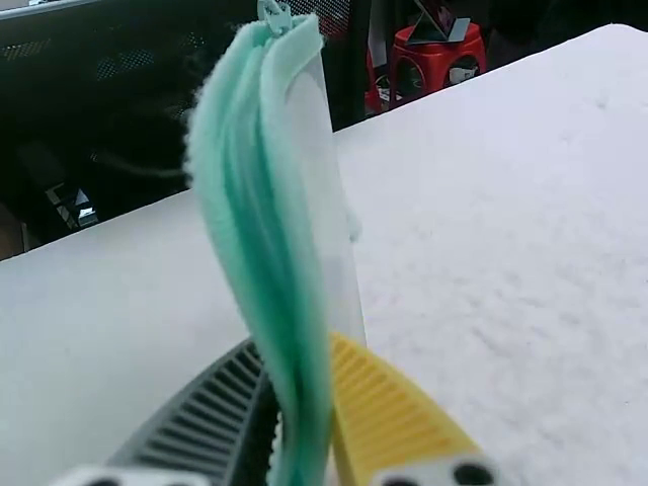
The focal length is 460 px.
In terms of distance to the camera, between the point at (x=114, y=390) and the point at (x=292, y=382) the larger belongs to the point at (x=114, y=390).
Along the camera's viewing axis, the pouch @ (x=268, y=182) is 4.4 inches out.
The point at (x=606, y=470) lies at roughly 8.7 inches from the camera.
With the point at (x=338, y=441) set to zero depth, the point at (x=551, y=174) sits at 11.4 inches.
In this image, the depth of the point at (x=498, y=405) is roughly 10.0 inches.
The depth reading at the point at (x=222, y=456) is 3.4 inches.
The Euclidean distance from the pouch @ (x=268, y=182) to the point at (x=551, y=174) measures 13.7 inches.
